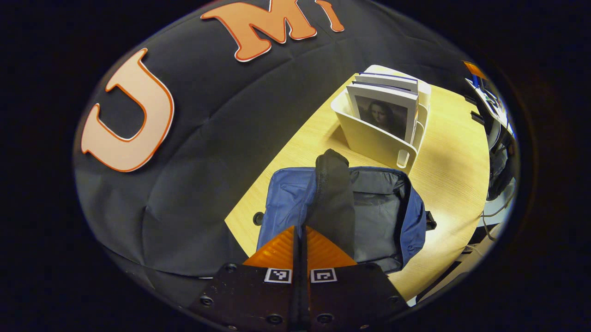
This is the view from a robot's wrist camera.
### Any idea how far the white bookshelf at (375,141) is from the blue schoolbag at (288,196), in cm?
roughly 27 centimeters

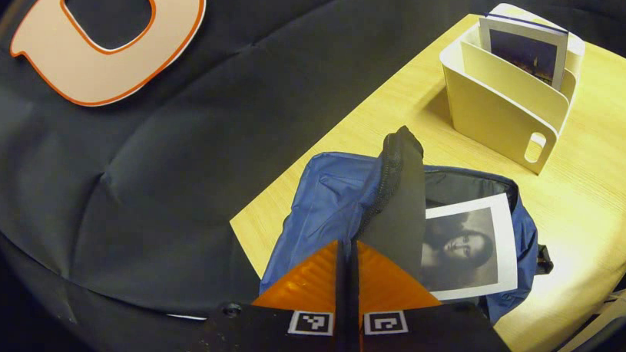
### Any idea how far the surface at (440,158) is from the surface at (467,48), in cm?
roughly 25 centimeters

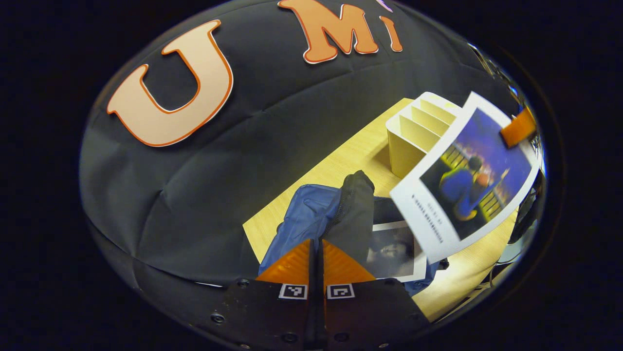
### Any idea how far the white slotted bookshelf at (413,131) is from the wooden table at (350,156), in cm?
roughly 27 centimeters

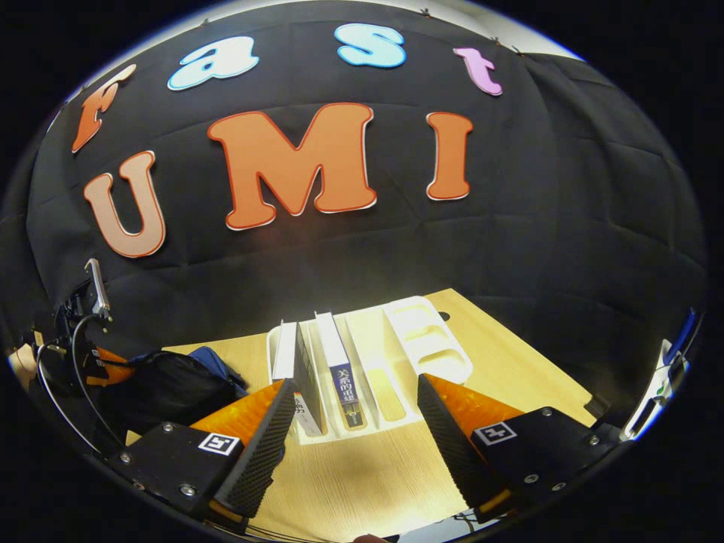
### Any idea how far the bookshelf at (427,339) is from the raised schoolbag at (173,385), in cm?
roughly 45 centimeters

